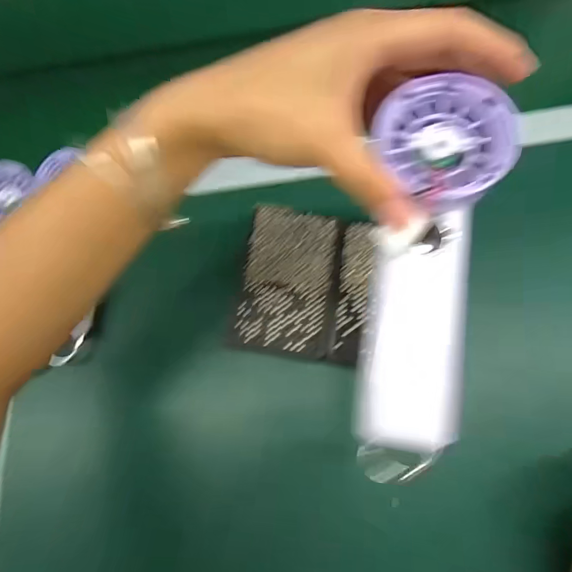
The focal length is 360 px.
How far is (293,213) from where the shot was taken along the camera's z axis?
0.348m

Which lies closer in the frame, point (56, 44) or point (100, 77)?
point (56, 44)

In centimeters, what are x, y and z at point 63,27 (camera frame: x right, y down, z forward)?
(-39.3, -45.7, 63.7)

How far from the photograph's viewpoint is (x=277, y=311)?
332 mm

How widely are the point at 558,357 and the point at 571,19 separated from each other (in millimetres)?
1951

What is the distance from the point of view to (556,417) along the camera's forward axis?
594 millimetres

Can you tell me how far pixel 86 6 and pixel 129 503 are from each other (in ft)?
2.653

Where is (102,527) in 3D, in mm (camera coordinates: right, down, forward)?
(-192, 252, 376)

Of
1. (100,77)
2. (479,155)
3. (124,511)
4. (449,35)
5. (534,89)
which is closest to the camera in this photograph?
(449,35)

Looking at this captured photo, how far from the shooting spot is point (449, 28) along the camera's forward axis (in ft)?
0.510

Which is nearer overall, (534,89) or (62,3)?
(62,3)

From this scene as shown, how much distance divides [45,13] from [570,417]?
3.569ft

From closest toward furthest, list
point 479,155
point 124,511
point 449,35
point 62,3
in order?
1. point 449,35
2. point 479,155
3. point 124,511
4. point 62,3

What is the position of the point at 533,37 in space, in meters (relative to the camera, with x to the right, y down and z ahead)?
(1.226, -1.231, 1.782)

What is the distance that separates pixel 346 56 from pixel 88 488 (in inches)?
17.16

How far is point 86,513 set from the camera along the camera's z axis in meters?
0.367

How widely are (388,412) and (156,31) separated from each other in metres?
0.925

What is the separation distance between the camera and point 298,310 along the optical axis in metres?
0.330

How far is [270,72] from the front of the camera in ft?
0.528

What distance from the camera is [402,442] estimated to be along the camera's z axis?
0.173 m

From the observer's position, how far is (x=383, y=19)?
15.4cm

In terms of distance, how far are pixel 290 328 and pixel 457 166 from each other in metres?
0.193

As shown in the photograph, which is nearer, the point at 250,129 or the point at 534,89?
the point at 250,129
